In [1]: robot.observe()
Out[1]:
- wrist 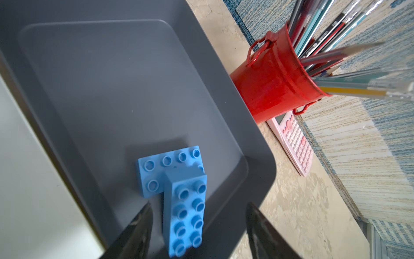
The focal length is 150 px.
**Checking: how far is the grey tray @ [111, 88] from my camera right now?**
Approx. 147mm.

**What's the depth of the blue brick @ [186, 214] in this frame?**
Approx. 120mm.

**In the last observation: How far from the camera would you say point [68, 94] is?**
Approx. 125mm.

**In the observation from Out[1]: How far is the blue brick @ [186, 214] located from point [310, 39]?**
Approx. 235mm.

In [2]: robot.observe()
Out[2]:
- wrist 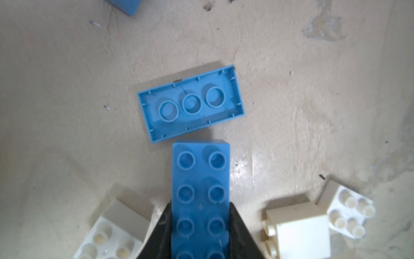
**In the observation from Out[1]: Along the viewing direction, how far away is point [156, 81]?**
Approx. 179mm.

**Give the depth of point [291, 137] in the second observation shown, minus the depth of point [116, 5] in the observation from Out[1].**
-40mm.

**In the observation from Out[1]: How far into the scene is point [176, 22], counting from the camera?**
Approx. 211mm.

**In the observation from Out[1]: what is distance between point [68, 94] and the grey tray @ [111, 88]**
Approx. 36mm.

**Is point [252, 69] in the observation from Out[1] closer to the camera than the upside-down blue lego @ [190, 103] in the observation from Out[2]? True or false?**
False.

